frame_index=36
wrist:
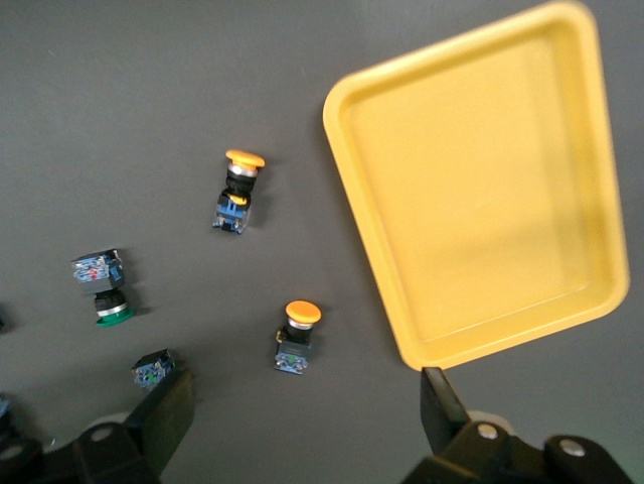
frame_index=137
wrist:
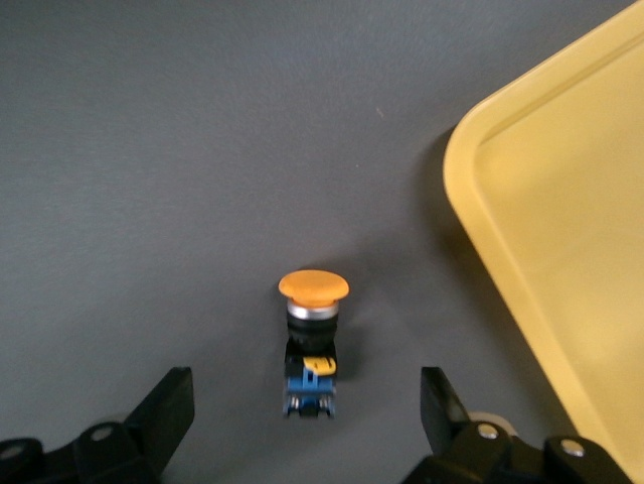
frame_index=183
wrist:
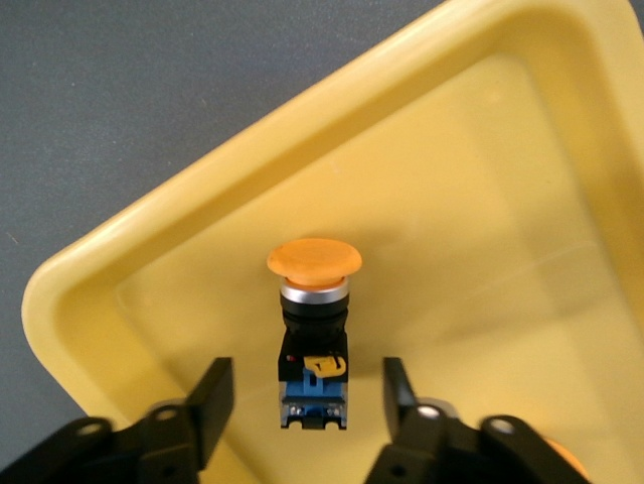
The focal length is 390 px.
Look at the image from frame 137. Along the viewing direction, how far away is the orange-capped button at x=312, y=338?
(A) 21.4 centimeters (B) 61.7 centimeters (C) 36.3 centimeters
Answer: (A)
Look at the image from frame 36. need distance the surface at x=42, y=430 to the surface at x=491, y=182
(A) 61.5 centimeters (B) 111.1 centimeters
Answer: (A)
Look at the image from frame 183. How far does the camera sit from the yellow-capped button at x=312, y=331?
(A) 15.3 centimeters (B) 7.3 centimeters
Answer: (A)
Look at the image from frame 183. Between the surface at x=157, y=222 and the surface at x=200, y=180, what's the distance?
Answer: 2.6 centimeters
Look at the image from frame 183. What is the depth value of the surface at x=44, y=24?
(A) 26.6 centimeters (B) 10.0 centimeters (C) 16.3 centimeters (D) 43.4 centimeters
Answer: (C)
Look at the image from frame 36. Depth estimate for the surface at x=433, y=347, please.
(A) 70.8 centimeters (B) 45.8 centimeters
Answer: (B)
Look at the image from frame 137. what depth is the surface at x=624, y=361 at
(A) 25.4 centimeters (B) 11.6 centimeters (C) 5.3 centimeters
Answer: (A)
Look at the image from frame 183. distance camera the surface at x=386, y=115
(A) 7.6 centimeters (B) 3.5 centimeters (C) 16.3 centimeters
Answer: (C)
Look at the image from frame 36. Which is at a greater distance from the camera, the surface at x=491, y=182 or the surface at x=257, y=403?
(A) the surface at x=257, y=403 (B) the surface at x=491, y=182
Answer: (A)
